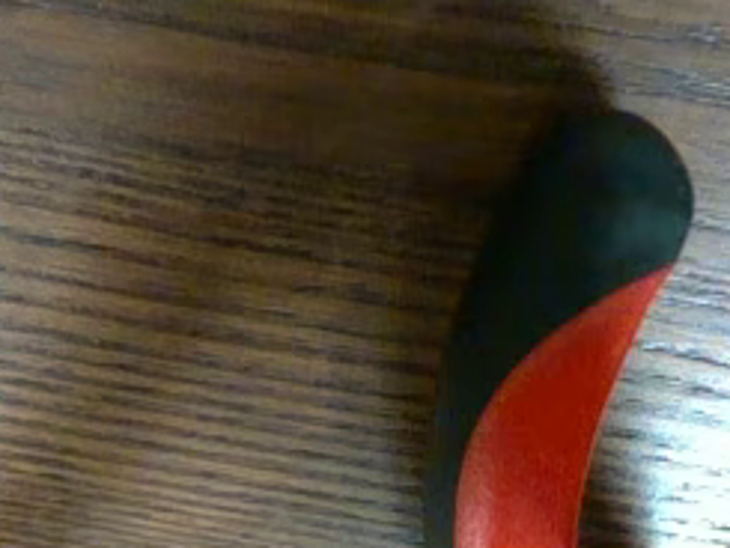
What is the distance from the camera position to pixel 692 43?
7.3 cm

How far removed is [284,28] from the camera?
0.071 m

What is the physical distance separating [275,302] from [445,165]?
0.017 metres

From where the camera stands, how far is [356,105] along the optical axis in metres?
0.073

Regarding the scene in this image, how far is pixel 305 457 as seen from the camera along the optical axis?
3.35 inches

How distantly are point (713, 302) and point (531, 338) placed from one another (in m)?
0.018

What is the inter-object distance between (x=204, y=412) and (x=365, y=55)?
0.108ft

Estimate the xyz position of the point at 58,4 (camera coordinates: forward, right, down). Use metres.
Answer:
(0.069, -0.022, -0.019)

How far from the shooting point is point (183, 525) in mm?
87

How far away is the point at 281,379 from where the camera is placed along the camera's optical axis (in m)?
0.082

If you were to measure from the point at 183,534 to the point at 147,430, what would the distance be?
0.038 ft

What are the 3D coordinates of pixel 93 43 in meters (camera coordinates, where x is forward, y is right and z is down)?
(0.070, -0.020, -0.017)

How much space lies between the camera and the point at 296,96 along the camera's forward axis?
0.073 meters

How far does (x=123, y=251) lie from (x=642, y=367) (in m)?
0.044

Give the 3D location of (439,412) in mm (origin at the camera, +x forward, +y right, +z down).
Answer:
(82, 6, 12)

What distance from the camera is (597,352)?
0.074 m

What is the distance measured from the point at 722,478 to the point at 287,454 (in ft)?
0.129

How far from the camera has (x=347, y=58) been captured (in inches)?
2.82
